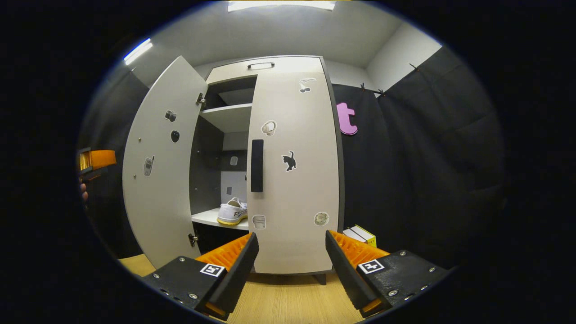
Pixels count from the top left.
Am I right that the white shoe near (x=232, y=211) is closer to the camera than the surface at (x=258, y=220), or not?
Nope
Is the cabinet shelf near (x=204, y=218) nearer than 660 mm to the camera or not?
Yep
Please compare the surface at (x=189, y=165) and the surface at (x=245, y=101) and say which is nearer to the camera.
The surface at (x=189, y=165)
How far off is the cabinet shelf near (x=204, y=218) from the white shoe near (x=232, y=211)? (Unit: millimeters)
145 mm
Is it the surface at (x=234, y=167) or the surface at (x=275, y=194) that's farther from the camera?
The surface at (x=234, y=167)
